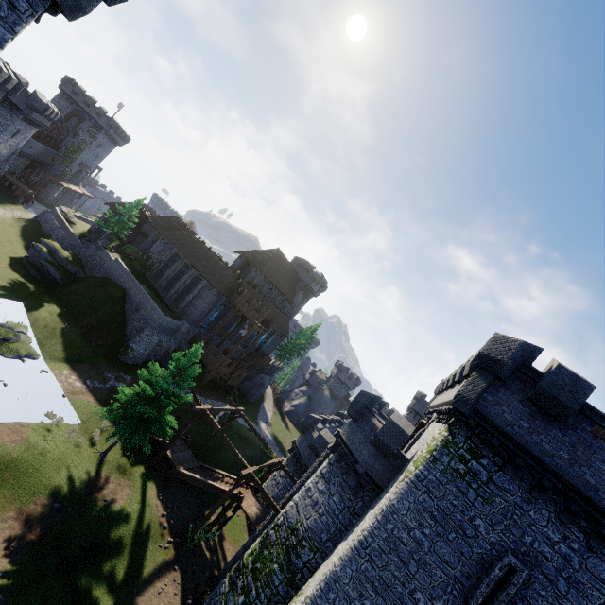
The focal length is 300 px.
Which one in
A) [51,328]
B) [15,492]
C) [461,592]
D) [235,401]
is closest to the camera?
[461,592]

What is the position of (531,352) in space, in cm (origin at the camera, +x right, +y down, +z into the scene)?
(960, 208, 1266)

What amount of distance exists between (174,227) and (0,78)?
25867 mm

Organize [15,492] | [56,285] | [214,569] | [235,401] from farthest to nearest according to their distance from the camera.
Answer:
[235,401]
[56,285]
[214,569]
[15,492]

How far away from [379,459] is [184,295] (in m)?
33.6

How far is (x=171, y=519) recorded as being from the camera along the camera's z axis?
73.3ft

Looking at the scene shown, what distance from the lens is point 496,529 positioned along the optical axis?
453 inches

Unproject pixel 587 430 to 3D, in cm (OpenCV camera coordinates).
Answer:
(1067, 479, 1132)

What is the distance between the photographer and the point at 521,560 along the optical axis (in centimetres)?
1104

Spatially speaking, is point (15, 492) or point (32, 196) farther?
point (32, 196)

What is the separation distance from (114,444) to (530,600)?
25.2 metres

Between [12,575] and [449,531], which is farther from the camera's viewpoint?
[12,575]

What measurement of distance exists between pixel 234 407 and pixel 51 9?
90.2 feet

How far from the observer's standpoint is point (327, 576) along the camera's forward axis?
12.8 meters

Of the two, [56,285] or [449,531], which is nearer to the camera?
[449,531]

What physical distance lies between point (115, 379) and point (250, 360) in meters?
25.8

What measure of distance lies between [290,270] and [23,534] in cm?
4981

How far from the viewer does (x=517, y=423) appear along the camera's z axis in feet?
39.4

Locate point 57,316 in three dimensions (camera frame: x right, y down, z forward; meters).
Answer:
(-26.76, 1.50, 33.00)

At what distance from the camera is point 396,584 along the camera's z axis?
1184 cm

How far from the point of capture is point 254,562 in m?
18.4

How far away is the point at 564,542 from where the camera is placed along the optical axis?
10.9m

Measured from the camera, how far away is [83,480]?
19922mm
